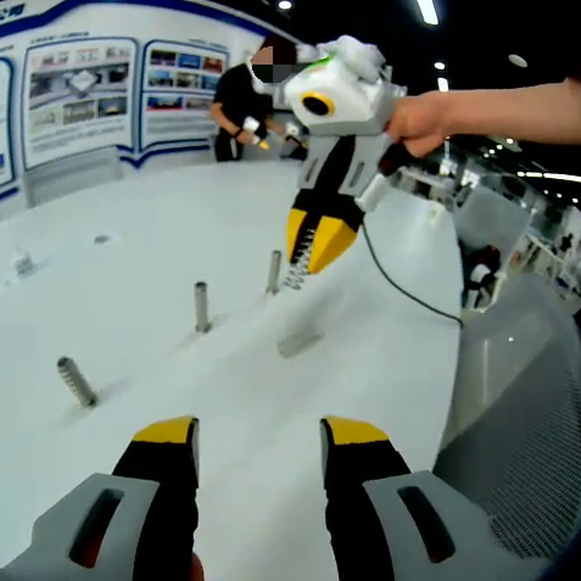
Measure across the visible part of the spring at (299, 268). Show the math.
Real span ≈ 5.0 cm
Edges: (291, 288), (314, 234)
Span in pixels = √((314 − 291)² + (288 − 234)²) = 59 px
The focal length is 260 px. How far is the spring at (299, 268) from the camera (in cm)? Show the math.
Depth = focal length × real span ÷ span in pixels = 260 × 5.0 ÷ 59 = 22.0 cm
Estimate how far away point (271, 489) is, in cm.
14.9
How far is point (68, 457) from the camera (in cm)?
13.8
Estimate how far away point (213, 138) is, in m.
2.301
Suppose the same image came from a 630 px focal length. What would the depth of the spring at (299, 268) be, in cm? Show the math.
Depth = focal length × real span ÷ span in pixels = 630 × 5.0 ÷ 59 = 53.4 cm
